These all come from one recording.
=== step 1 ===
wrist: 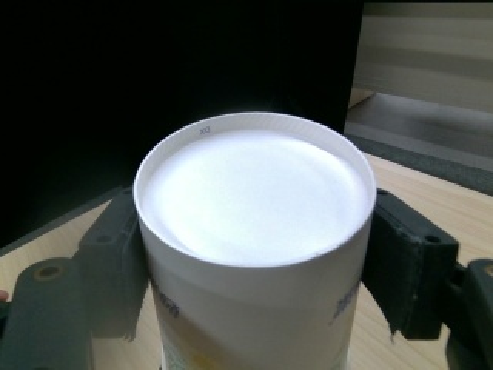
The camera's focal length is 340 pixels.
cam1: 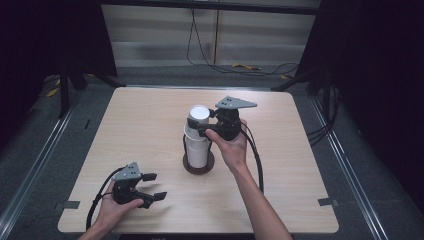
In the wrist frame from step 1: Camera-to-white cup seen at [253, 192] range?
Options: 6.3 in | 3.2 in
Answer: 3.2 in
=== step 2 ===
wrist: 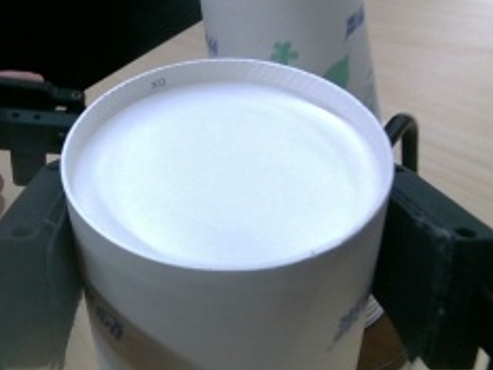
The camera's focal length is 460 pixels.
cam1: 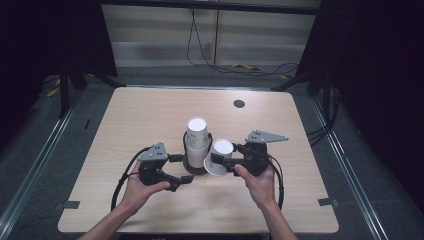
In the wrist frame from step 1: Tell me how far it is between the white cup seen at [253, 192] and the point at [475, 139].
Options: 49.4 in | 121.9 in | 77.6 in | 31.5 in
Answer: 77.6 in
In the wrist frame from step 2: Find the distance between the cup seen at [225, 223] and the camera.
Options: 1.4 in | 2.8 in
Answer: 2.8 in
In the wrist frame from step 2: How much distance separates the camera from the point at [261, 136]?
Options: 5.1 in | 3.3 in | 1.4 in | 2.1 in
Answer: 3.3 in
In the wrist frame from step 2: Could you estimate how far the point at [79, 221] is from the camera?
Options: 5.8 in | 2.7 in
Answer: 2.7 in
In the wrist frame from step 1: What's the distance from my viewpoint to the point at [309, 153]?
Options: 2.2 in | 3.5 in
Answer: 3.5 in
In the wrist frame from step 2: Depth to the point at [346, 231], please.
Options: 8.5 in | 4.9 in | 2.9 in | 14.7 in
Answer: 2.9 in
